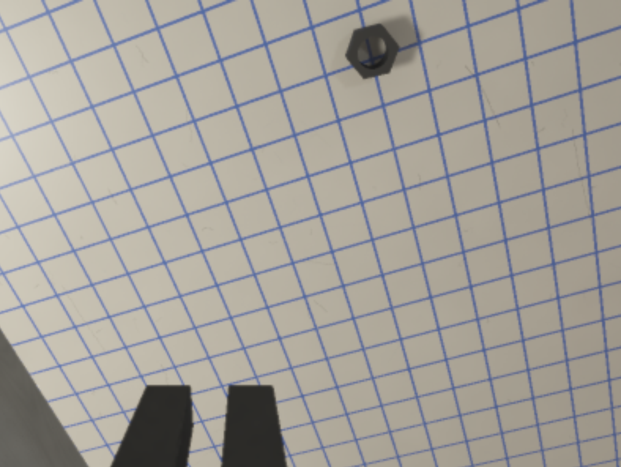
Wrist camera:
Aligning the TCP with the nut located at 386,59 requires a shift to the right.
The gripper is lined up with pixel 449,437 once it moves 12 cm to the right and 18 cm down.
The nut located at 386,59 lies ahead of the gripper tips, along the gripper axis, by 18 cm.
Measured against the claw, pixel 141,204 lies left.
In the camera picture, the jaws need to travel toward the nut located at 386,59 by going up.
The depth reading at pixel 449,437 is 37 cm.
